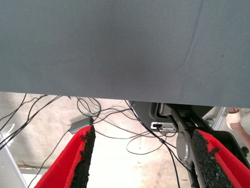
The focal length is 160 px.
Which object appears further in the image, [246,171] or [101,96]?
[101,96]

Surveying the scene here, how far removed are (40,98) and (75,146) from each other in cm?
145.8

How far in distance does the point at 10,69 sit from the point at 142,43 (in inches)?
7.44

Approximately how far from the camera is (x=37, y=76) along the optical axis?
9.38 inches

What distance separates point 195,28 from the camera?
0.646 feet

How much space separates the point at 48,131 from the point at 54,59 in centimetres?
165.0

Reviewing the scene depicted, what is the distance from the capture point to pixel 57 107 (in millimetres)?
1486

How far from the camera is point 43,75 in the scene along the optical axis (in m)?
0.237

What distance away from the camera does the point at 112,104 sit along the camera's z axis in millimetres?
1446

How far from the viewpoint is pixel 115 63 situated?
225 mm

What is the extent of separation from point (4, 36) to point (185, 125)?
2.096 ft

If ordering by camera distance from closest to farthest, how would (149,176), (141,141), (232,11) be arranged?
(232,11), (141,141), (149,176)

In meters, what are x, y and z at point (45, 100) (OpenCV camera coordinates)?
(-0.668, 0.053, 1.374)

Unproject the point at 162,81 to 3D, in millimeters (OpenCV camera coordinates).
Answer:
(55, -18, 240)

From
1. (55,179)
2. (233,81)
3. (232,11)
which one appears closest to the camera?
(55,179)

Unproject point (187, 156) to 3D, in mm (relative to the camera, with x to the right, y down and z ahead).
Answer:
(209, 208, 538)

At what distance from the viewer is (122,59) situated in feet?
0.727

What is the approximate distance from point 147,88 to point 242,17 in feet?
0.479

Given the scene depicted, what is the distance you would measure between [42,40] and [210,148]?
0.722 feet

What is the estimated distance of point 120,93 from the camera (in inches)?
9.91

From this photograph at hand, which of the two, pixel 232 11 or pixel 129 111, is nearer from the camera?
pixel 232 11

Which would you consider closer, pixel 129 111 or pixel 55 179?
pixel 55 179

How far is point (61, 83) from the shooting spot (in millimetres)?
244
